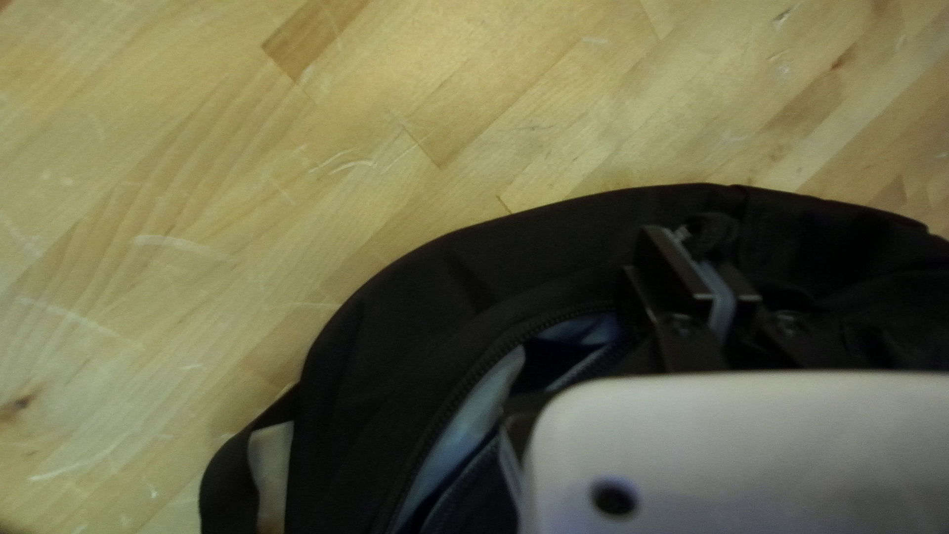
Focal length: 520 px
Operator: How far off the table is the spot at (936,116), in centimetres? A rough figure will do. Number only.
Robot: 0
